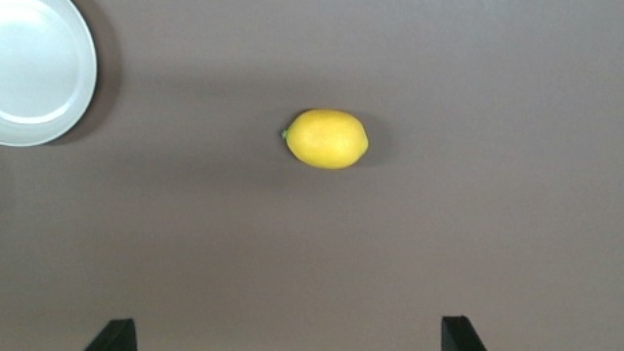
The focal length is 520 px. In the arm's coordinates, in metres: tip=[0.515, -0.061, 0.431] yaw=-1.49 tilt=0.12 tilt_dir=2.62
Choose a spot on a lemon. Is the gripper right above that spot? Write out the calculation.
Lemon: pixel (328, 139)
Going straight down, the gripper lands at: (335, 113)
Offset right in the picture ≈ -0.007 m
Offset up in the picture ≈ -0.025 m
Picture right, in the arm's axes = (cos(yaw), sin(yaw)) = (cos(-1.49), sin(-1.49)) = (0.081, -0.997)
Picture up, in the arm's axes = (-sin(yaw), cos(yaw)) = (0.997, 0.081)
Move = offset right * picture right + offset up * picture up = -0.007 * (0.081, -0.997) + (-0.025) * (0.997, 0.081) = (-0.025, 0.005) m
Target = tip + move = (0.515, -0.061) + (-0.025, 0.005) = (0.490, -0.056) m
Distance to move = sqrt((-0.025)^2 + 0.005^2) = 0.025 m
Lined up (within 0.02 m)? 0.025 >= 0.02, so no
